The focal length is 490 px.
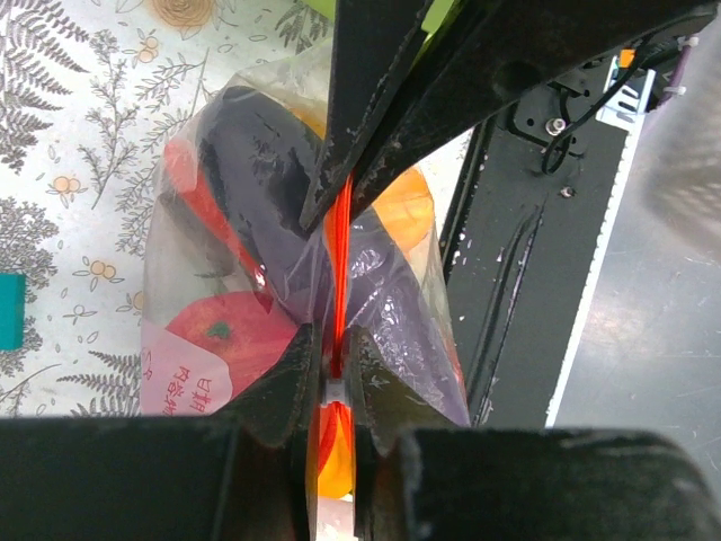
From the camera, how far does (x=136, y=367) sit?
335 millimetres

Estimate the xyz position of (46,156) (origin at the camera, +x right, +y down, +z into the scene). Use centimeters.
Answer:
(-21.3, -7.7, 31.8)

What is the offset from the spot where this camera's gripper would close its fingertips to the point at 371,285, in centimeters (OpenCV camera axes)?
(1.1, -1.5, 1.2)

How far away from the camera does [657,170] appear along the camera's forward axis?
42.6 centimetres

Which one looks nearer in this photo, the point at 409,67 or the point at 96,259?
the point at 409,67

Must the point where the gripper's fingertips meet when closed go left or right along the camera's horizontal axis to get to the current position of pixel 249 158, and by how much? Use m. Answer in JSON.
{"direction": "left", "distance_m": 0.029}

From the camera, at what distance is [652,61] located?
0.423 meters

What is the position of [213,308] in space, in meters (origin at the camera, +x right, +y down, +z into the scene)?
(-0.049, 0.012, 0.157)

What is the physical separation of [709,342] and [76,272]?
1.734 feet

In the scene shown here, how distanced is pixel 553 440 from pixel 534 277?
0.390m

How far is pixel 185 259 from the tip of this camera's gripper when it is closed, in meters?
0.060

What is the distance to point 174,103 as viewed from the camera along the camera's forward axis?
0.336 metres

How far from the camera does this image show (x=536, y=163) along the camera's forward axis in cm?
40.0

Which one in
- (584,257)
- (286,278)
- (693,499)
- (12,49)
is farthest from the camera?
(584,257)

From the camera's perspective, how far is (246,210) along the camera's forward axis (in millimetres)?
157

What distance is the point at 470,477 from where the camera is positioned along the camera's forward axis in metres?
0.032

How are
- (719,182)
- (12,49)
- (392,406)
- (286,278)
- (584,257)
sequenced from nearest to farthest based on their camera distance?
(392,406) < (286,278) < (12,49) < (584,257) < (719,182)

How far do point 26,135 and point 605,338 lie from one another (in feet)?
1.542

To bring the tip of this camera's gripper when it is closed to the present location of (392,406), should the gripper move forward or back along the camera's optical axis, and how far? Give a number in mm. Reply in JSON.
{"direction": "back", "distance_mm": 64}

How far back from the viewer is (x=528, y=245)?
0.400 metres

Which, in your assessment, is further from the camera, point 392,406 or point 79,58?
point 79,58

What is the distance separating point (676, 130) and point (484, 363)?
0.872 feet

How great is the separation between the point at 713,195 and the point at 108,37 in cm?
51.0

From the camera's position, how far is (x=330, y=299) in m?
0.143

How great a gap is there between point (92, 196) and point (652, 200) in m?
0.449

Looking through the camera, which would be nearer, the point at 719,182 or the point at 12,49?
the point at 12,49

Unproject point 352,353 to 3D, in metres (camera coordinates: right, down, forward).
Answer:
(-0.002, 0.020, 0.117)
